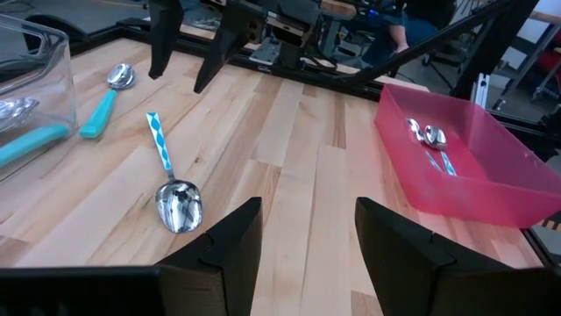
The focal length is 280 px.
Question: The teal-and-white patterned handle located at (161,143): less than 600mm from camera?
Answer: Yes.

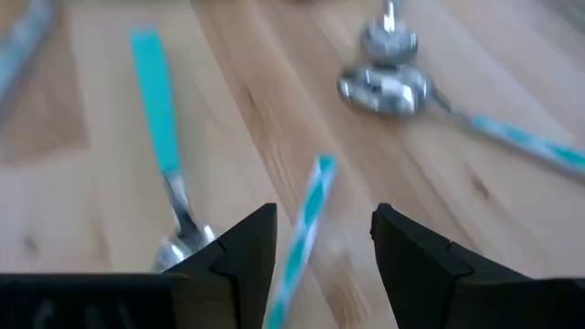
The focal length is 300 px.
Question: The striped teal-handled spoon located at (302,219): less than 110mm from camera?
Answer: No.

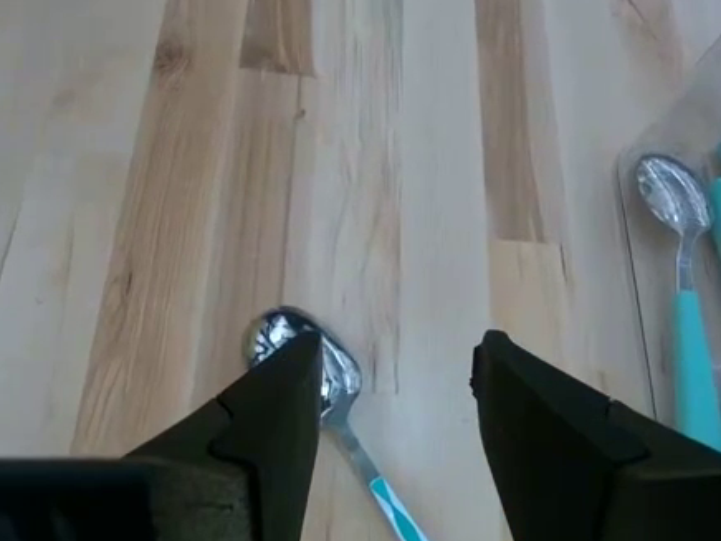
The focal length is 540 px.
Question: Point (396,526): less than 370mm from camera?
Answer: Yes.

